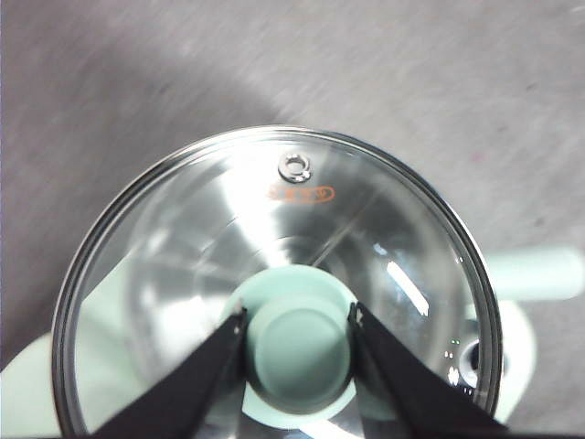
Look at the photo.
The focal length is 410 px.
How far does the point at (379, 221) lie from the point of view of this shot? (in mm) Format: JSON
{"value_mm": 178}
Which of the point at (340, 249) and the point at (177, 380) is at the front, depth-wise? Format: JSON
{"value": "point at (177, 380)"}
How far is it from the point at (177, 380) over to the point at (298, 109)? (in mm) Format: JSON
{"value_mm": 300}
